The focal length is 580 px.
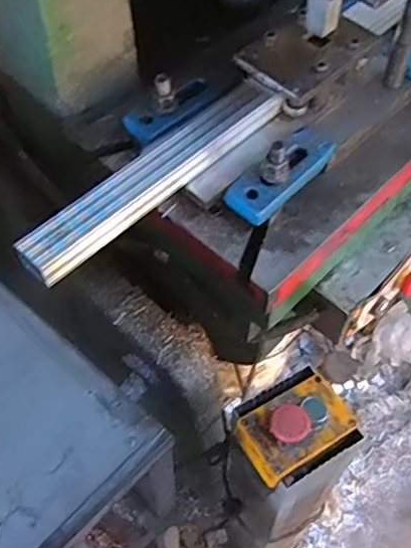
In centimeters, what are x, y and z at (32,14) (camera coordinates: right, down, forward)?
(-18.3, -27.4, 64.8)

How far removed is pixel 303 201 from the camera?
652 mm

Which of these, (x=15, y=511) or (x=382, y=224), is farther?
(x=382, y=224)

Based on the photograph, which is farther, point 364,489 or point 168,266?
point 364,489

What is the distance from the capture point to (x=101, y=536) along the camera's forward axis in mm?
1181

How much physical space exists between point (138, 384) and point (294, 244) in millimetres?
378

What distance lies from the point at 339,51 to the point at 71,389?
47.9 cm

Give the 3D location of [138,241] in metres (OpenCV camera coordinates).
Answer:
(-0.087, -0.040, 0.767)

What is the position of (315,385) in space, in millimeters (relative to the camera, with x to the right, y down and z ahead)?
(117, 119, 610)

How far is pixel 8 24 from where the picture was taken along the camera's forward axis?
698 millimetres

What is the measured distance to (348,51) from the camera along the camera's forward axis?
679 mm

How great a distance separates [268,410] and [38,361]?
0.773ft

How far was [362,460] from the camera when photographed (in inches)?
52.11

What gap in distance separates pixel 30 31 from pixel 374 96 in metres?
0.404

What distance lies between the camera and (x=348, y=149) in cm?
69.6

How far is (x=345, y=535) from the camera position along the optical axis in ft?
4.070

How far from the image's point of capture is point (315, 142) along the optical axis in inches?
26.46

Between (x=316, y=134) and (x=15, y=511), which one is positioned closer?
(x=15, y=511)

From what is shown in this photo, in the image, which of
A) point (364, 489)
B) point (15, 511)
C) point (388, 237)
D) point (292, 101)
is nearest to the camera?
point (15, 511)

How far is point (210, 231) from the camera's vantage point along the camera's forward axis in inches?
25.25

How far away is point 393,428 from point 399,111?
0.876 metres

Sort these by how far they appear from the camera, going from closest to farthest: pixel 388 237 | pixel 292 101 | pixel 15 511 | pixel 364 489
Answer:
pixel 15 511
pixel 292 101
pixel 388 237
pixel 364 489

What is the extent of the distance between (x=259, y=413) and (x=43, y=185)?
45.2cm
